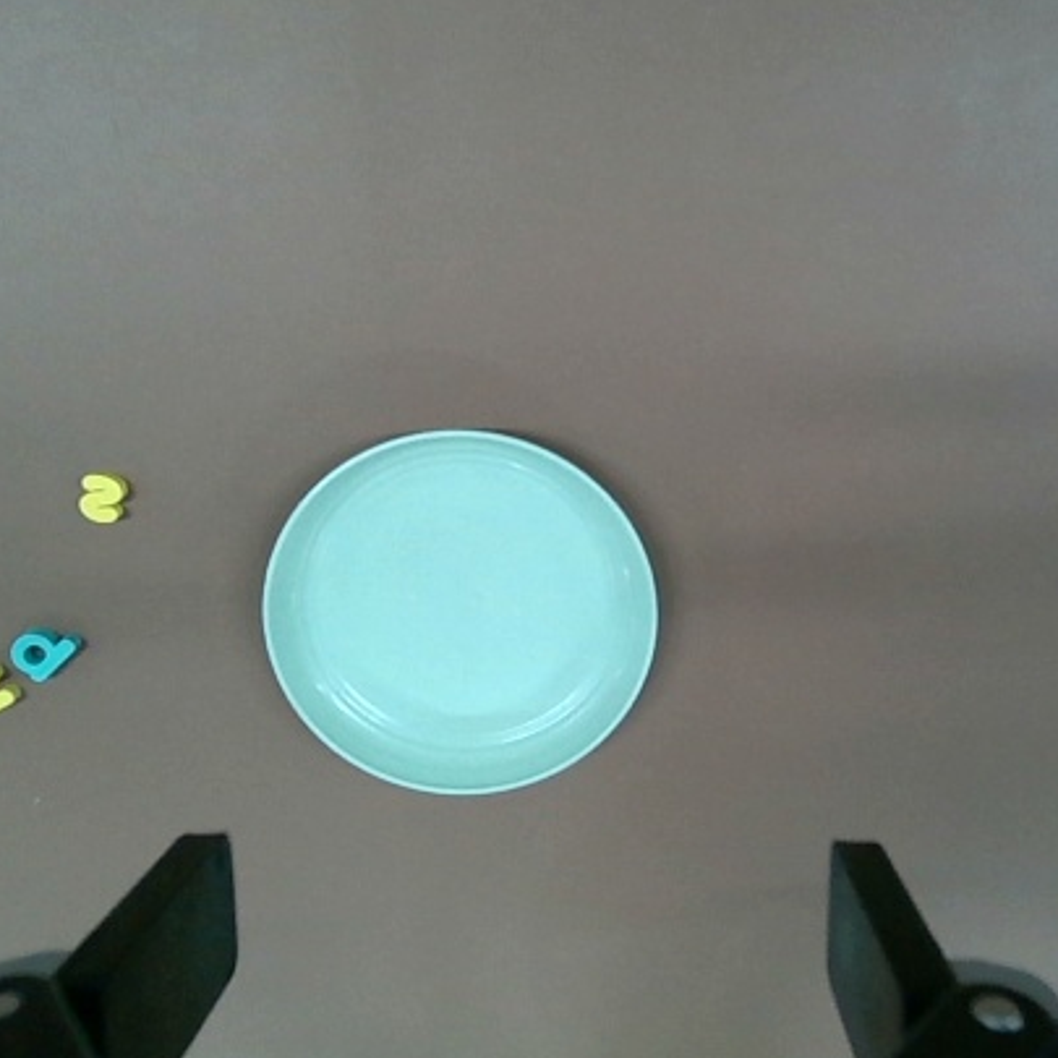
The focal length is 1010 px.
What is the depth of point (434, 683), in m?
0.542
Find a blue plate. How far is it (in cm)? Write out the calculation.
Position in the image: (458, 589)
Endpoints: (265, 612), (657, 612)
Size in pixels = 657 - 265 = 392 px
True size: about 19.7 cm
Depth = focal length * true size / size in pixels = 1010 * 19.7 / 392 = 50.8 cm
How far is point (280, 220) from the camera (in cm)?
47.7
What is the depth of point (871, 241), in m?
0.492
